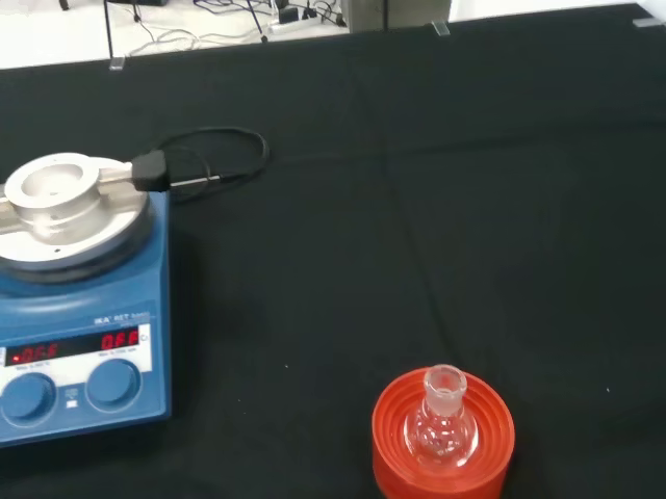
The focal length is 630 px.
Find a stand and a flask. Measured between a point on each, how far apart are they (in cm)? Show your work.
Stand: pixel (490, 450), depth ≈ 42.4 cm
Flask: pixel (443, 428), depth ≈ 42.0 cm
Gap in the image plane ≈ 3.5 cm
Depth gap = 42.4 - 42.0 = 0.4 cm
Total distance = sqrt(gap in the image plane^2 + depth gap^2) = sqrt(3.5^2 + 0.4^2) = 3.5 cm
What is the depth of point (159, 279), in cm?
53.6
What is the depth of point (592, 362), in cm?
52.4
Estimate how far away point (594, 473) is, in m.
0.454
